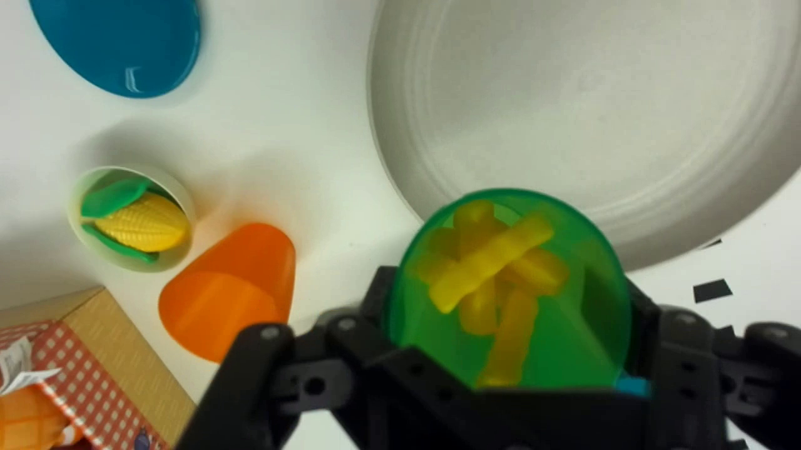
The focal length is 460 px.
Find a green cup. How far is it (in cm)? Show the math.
Pixel: (563, 355)
Opposite edges: (395, 286), (627, 291)
Size in the image = sqrt((627 - 395)**2 + (291 - 286)**2) = 232 px
Physical size ~ 6.9 cm
Depth = focal length * physical size / size in the image = 460 * 6.9 / 232 = 13.7 cm
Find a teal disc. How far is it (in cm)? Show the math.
Pixel: (126, 50)
Opposite edges: (53, 49), (199, 49)
Size in the image = 199 - 53 = 146 px
Physical size ~ 8.9 cm
Depth = focal length * physical size / size in the image = 460 * 8.9 / 146 = 28.0 cm
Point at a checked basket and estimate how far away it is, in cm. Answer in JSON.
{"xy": [126, 369], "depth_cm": 37.1}
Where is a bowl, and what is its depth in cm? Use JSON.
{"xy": [131, 170], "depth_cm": 28.6}
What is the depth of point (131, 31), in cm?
26.9
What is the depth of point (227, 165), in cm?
31.7
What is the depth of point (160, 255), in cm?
30.5
